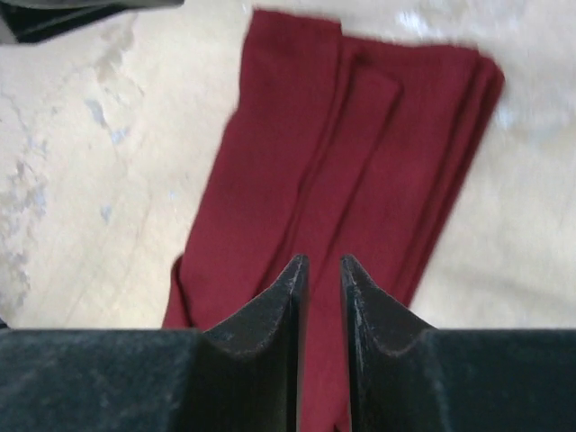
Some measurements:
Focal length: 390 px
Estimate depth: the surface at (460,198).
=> 20.3 cm, roughly.
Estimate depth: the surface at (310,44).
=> 23.1 cm, roughly.
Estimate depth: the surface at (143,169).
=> 34.1 cm, roughly.
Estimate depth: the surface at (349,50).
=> 22.1 cm, roughly.
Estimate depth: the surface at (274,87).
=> 24.7 cm, roughly.
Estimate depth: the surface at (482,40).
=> 19.9 cm, roughly.
